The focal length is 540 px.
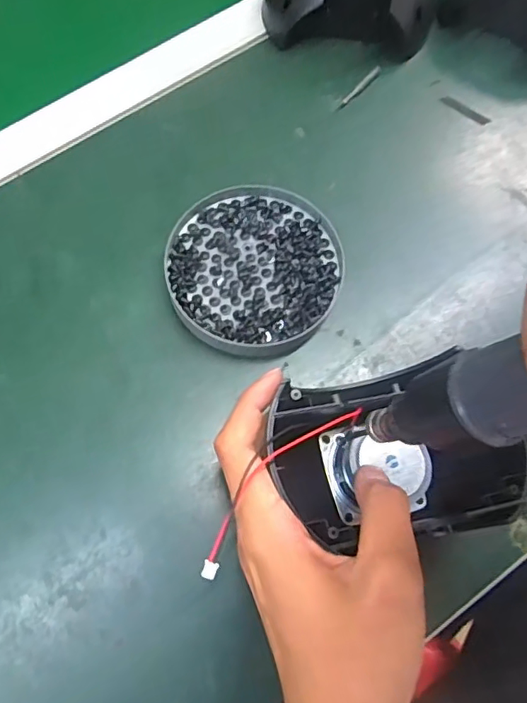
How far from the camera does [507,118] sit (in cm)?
42.6

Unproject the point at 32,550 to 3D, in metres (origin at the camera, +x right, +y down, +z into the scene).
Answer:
(-0.134, 0.115, 0.302)

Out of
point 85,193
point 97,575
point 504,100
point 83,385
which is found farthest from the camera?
point 504,100

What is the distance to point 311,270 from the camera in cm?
35.8

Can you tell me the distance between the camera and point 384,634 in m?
0.21

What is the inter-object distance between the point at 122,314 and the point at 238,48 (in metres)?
0.24

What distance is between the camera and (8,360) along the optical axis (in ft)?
1.11

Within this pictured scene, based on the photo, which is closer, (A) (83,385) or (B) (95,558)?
(B) (95,558)

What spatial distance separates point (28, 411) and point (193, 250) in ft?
0.49

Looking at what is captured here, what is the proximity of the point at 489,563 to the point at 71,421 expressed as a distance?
10.20 inches

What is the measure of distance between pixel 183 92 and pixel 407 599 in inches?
14.67

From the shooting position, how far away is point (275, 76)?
42.5 centimetres

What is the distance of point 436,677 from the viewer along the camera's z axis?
53.3 centimetres

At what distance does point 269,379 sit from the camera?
270 mm

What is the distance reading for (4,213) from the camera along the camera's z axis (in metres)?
0.37

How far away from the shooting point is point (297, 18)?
1.357 feet

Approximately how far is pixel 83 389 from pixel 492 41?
0.42 metres

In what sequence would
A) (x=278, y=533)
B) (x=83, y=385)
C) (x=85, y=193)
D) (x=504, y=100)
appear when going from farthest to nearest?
(x=504, y=100) > (x=85, y=193) > (x=83, y=385) > (x=278, y=533)

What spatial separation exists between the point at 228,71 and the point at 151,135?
8.1 centimetres

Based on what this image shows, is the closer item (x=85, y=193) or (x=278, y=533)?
(x=278, y=533)

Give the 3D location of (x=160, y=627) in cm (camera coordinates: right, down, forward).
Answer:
(-5.9, 15.5, 30.0)

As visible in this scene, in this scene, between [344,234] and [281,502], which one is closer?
[281,502]

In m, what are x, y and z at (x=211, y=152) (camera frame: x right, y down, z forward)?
(-0.040, -0.147, 0.400)
